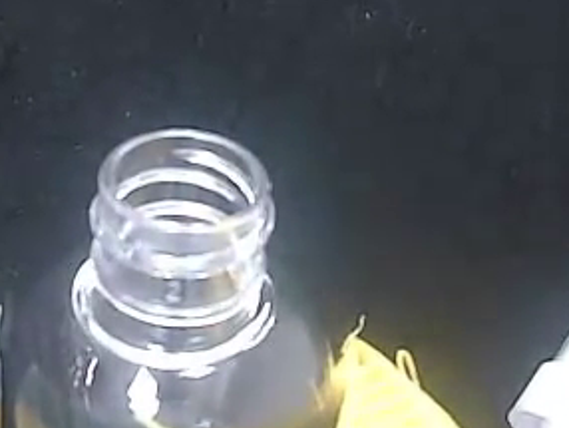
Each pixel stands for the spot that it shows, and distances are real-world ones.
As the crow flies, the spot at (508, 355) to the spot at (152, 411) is 0.152 m.
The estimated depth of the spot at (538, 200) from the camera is 0.255 m.
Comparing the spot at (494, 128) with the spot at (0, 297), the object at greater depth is the spot at (494, 128).
